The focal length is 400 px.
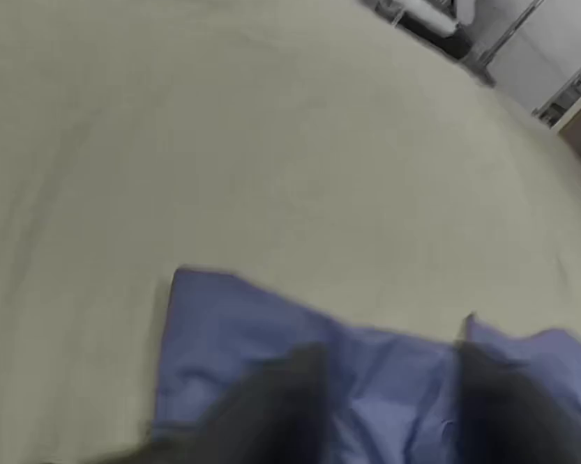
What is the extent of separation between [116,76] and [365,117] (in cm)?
32.5

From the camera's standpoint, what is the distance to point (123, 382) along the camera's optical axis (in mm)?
202

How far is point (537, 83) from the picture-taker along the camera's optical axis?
252.7 cm

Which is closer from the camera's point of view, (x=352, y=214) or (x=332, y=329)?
(x=332, y=329)

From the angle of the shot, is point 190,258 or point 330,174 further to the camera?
point 330,174

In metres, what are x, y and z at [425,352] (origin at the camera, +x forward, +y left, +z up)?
(0.285, -0.099, -0.095)

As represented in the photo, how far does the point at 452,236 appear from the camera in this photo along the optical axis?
0.433 m

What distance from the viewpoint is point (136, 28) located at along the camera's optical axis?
1.274ft

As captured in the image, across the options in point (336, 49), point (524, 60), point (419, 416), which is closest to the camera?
point (419, 416)

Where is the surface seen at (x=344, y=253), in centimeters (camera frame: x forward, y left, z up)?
(34.0, -4.6, -1.9)

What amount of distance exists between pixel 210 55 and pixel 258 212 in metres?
0.222

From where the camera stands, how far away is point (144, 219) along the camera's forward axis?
270mm

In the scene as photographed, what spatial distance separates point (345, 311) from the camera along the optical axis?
0.302 metres

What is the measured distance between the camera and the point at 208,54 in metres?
0.425

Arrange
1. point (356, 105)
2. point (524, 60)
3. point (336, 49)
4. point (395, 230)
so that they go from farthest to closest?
point (524, 60) > point (336, 49) > point (356, 105) > point (395, 230)

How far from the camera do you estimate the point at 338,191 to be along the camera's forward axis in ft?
1.272

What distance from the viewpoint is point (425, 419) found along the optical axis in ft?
0.819

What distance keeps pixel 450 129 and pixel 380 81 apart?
15.9cm

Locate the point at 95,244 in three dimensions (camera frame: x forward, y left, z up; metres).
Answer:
(0.241, 0.126, -0.011)

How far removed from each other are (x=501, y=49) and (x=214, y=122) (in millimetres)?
3621

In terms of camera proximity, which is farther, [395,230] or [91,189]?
[395,230]

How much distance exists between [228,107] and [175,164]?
0.106 m

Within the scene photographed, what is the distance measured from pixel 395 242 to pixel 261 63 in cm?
27.9
